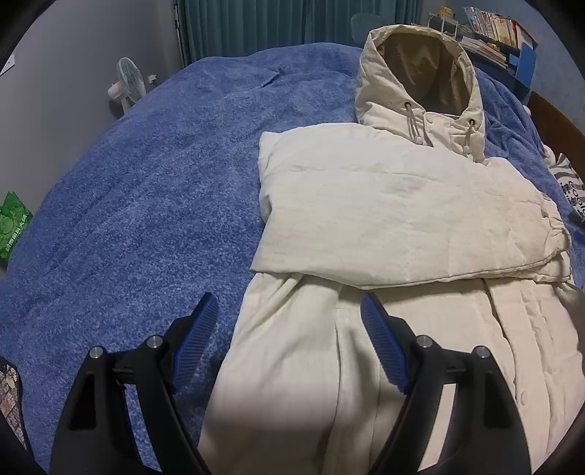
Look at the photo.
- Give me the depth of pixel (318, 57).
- 0.543 metres
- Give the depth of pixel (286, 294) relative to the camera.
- 0.140 metres
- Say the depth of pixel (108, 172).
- 0.263 metres
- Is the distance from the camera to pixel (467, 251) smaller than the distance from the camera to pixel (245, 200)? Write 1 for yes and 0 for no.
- 1
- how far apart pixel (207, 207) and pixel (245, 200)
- 0.042 metres
